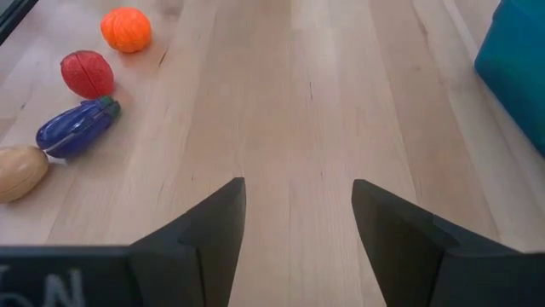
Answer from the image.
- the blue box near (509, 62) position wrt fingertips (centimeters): right 18, up 5, forward 14
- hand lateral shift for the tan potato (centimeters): left 21
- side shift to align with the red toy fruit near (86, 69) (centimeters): left 19
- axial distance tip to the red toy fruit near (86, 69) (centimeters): 18
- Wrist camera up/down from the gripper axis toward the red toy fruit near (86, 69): up
